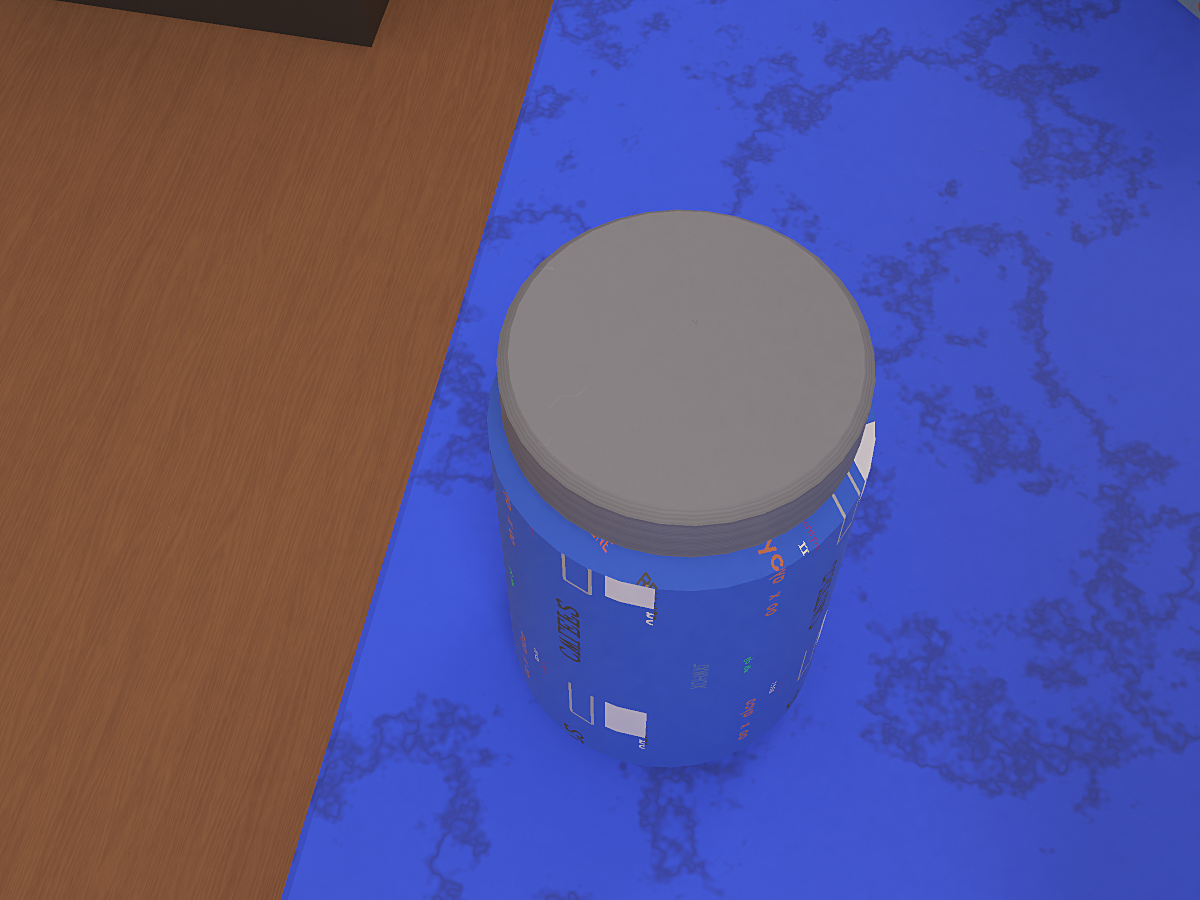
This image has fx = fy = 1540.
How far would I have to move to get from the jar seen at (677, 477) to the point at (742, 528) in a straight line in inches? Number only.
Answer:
0.5
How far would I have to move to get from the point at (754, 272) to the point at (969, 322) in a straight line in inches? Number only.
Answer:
5.9
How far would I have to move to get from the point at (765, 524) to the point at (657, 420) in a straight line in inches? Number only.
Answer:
0.9
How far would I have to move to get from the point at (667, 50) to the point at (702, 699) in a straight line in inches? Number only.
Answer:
8.6
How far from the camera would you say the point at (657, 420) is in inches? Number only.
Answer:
9.7
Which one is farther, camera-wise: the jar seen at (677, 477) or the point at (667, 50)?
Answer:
point at (667, 50)
